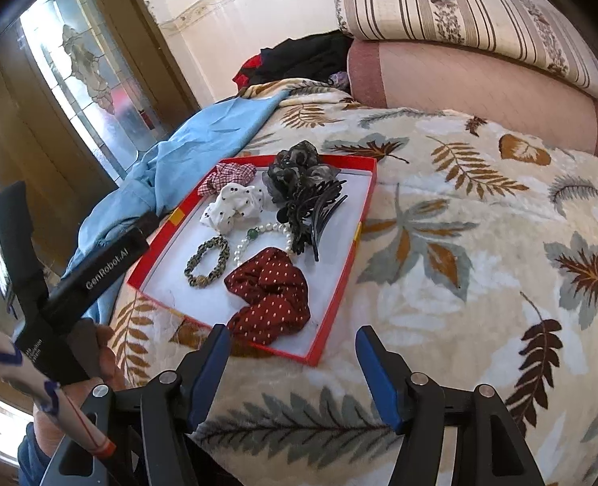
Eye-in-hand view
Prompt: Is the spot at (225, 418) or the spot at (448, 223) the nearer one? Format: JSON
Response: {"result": "spot at (225, 418)"}

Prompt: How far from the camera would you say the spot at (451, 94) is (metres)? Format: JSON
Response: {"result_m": 0.420}

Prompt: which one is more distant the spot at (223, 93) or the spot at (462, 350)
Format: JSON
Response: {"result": "spot at (223, 93)"}

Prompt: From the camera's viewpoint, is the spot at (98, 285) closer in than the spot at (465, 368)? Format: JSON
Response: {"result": true}

